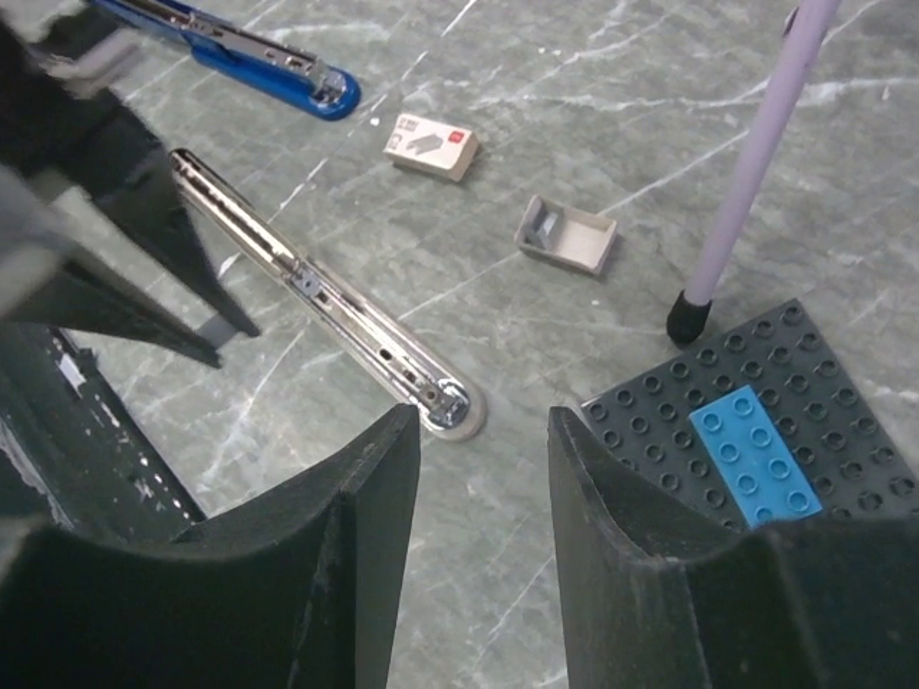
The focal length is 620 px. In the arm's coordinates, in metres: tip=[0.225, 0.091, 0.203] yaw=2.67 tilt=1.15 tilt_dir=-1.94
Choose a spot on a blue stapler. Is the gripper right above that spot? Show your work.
Blue stapler: pixel (262, 63)
Spot straight below the gripper: (578, 473)
Gap right in the image ≈ -0.216 m
Gap up in the image ≈ 0.287 m
Image right, in the arm's axes = (cos(yaw), sin(yaw)) = (cos(2.67), sin(2.67)) = (-0.891, 0.454)
Image up, in the arm's axes = (-sin(yaw), cos(yaw)) = (-0.454, -0.891)
Move = gap right × image right + gap up × image up = -0.216 × (-0.891, 0.454) + 0.287 × (-0.454, -0.891) = (0.062, -0.354) m
Target = tip + move = (0.225, 0.091) + (0.062, -0.354) = (0.287, -0.263) m
Length of the move = √(0.062² + (-0.354)²) = 0.359 m
Lined up (within 0.02 m)? 0.359 ≥ 0.02, so no
